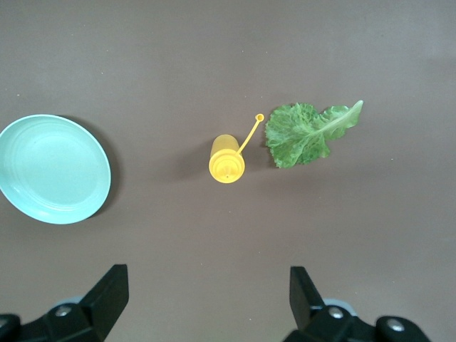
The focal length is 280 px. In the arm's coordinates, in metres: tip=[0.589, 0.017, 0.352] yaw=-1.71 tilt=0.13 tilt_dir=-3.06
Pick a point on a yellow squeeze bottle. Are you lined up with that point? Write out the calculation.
Yellow squeeze bottle: pixel (226, 165)
Going straight down, the gripper lands at: (215, 179)
Error right in the picture ≈ 0.015 m
Error up in the picture ≈ 0.019 m
Picture right, in the arm's axes = (cos(yaw), sin(yaw)) = (cos(-1.71), sin(-1.71)) = (-0.139, -0.990)
Picture up, in the arm's axes = (-sin(yaw), cos(yaw)) = (0.990, -0.139)
Move = error right × picture right + error up × picture up = 0.015 × (-0.139, -0.990) + 0.019 × (0.990, -0.139) = (0.017, -0.017) m
Target = tip + move = (0.589, 0.017) + (0.017, -0.017) = (0.606, 0.000) m
Distance to move = √(0.017² + (-0.017)²) = 0.024 m
Lined up (within 0.02 m)? 0.024 ≥ 0.02, so no
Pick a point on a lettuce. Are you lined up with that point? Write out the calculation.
Lettuce: pixel (298, 132)
Going straight down, the gripper lands at: (215, 179)
Error right in the picture ≈ 0.144 m
Error up in the picture ≈ 0.048 m
Picture right, in the arm's axes = (cos(yaw), sin(yaw)) = (cos(-1.71), sin(-1.71)) = (-0.139, -0.990)
Picture up, in the arm's axes = (-sin(yaw), cos(yaw)) = (0.990, -0.139)
Move = error right × picture right + error up × picture up = 0.144 × (-0.139, -0.990) + 0.048 × (0.990, -0.139) = (0.028, -0.149) m
Target = tip + move = (0.589, 0.017) + (0.028, -0.149) = (0.617, -0.132) m
Distance to move = √(0.028² + (-0.149)²) = 0.152 m
Lined up (within 0.02 m)? 0.152 ≥ 0.02, so no
